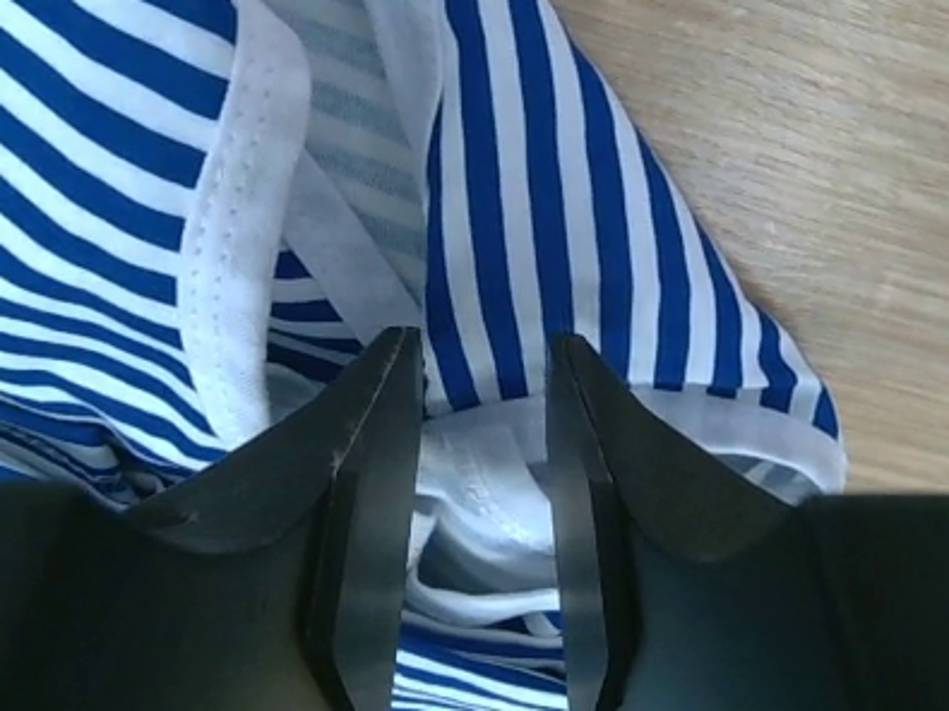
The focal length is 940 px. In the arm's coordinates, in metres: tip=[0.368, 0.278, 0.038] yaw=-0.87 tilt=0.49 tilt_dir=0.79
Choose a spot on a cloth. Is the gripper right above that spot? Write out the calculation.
Cloth: pixel (215, 97)
Going straight down, the gripper lands at: (481, 310)
Offset right in the image: about -0.032 m
Offset up in the image: about 0.044 m
Image right, in the arm's axes = (cos(yaw), sin(yaw)) = (cos(-0.87), sin(-0.87)) = (0.645, -0.764)
Image up, in the arm's axes = (-sin(yaw), cos(yaw)) = (0.764, 0.645)
Move = offset right * image right + offset up * image up = -0.032 * (0.645, -0.764) + 0.044 * (0.764, 0.645) = (0.013, 0.053) m
New position = tip + move = (0.368, 0.278) + (0.013, 0.053) = (0.381, 0.331) m
Distance to move = sqrt(0.013^2 + 0.053^2) = 0.055 m
Lined up (within 0.02 m)? 0.055 >= 0.02, so no
